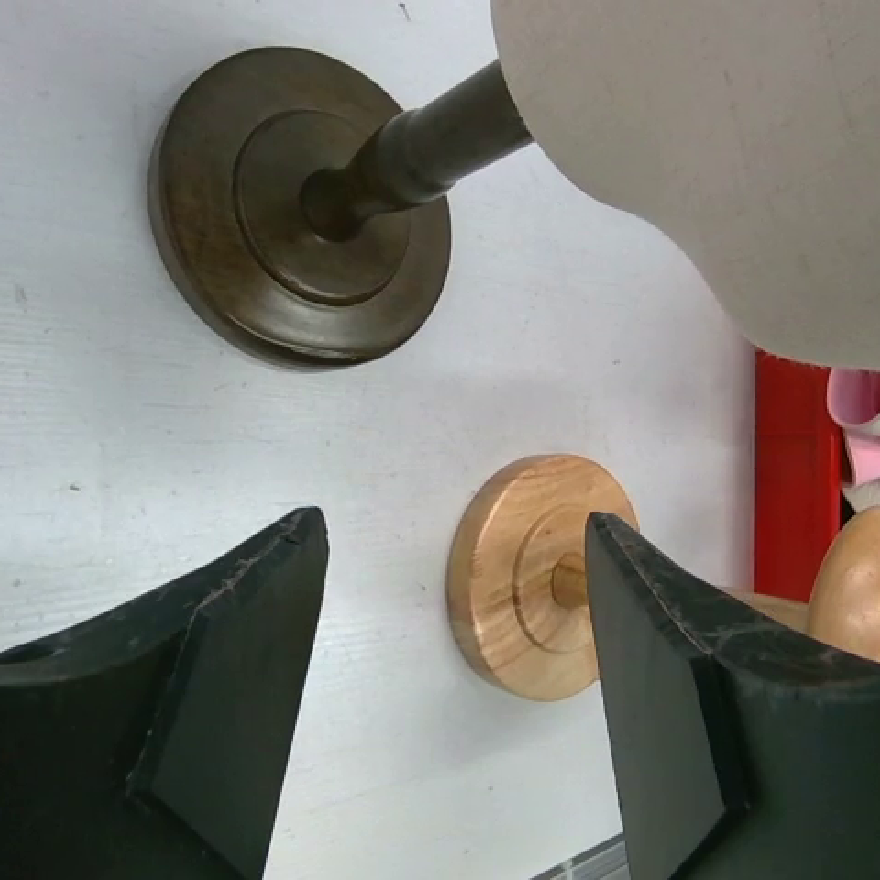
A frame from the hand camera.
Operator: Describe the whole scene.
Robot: A dark gripper's two jaws reach in from the bottom over a pale, lightly marked surface. Two round wooden bases with posts stand on it, one dark brown and one light, and a large off-white shape with a curved edge fills the upper right corner. At the right edge there is a container with some pink and white items in it, next to a smooth, rounded wooden piece.
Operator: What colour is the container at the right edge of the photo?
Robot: Bright red
Operator: My fingers vs the small round brown wooden stand at (521, 578): how far apart, left to right?
Robot: 2.9 cm right
